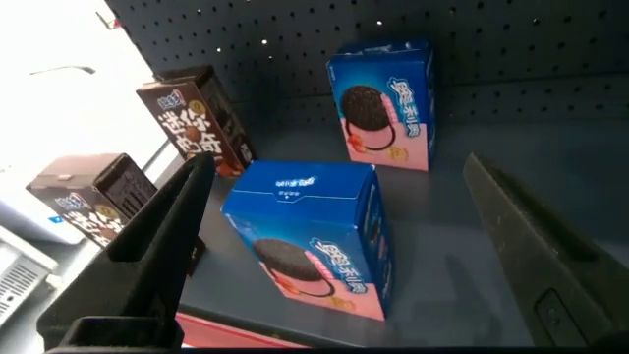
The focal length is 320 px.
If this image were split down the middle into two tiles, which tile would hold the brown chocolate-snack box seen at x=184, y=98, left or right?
left
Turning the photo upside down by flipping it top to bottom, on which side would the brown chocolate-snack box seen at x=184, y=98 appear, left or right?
left
